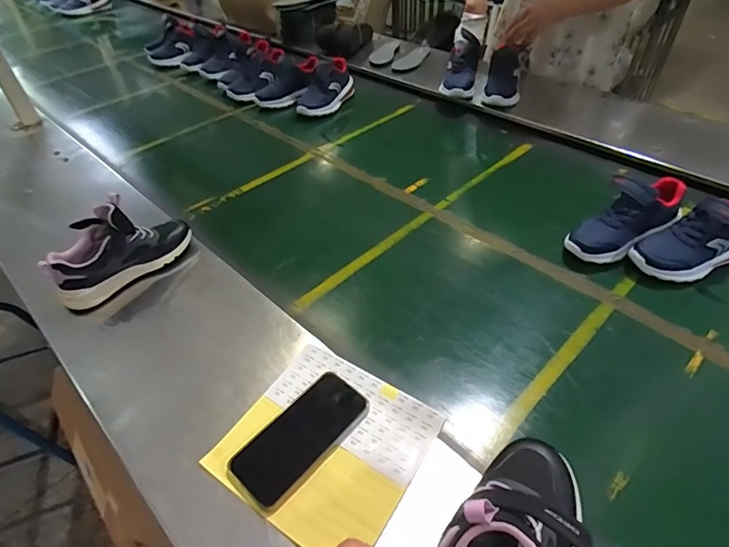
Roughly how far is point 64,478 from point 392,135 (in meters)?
1.235

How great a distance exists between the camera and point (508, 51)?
1.060m

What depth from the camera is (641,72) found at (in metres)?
2.023

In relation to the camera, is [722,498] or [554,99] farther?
[554,99]

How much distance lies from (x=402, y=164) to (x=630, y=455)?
32.95 inches

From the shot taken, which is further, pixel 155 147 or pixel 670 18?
pixel 670 18

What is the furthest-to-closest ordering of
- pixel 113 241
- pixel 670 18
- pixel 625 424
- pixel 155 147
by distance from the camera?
1. pixel 670 18
2. pixel 155 147
3. pixel 113 241
4. pixel 625 424

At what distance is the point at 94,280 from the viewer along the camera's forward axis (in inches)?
26.35

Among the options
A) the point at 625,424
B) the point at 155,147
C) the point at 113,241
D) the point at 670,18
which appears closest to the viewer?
the point at 625,424

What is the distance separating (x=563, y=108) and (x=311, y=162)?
0.763 m

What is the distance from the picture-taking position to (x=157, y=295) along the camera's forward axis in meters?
0.749

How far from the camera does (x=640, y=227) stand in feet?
2.334

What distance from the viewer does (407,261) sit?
2.462 feet

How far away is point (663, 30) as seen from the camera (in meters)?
1.925

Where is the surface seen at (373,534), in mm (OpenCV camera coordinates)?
(9, 260, 447)

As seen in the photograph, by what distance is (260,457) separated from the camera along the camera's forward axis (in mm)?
500

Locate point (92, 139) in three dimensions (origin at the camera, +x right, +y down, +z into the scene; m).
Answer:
(-0.663, -0.327, 1.095)

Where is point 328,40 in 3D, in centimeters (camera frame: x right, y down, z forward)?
(-11.0, -72.0, 138.6)

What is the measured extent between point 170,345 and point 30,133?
0.934 metres

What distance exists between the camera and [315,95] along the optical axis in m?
1.147

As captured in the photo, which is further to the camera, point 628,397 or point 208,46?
point 208,46

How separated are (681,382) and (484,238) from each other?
341mm

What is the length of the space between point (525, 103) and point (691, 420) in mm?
1010
